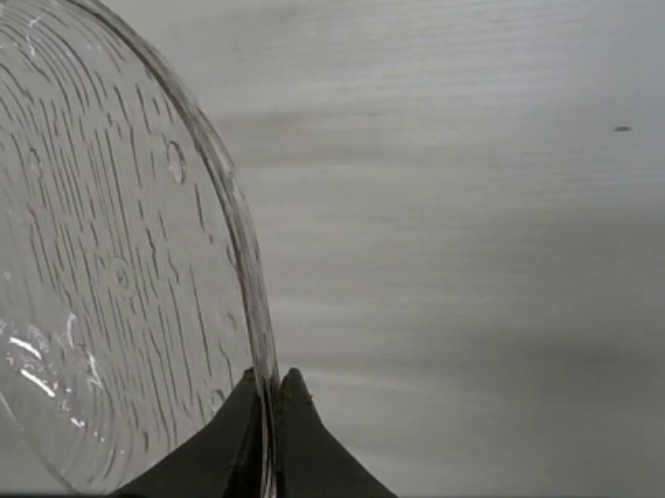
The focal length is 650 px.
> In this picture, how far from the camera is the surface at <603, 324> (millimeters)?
238 millimeters
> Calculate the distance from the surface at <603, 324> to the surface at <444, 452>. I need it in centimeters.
8.6 centimeters
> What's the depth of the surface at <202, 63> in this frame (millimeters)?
271 millimeters
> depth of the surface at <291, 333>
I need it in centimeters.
28.7 centimeters
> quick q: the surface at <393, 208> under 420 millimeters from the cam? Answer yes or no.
yes
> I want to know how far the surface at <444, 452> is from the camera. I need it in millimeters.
274 millimeters
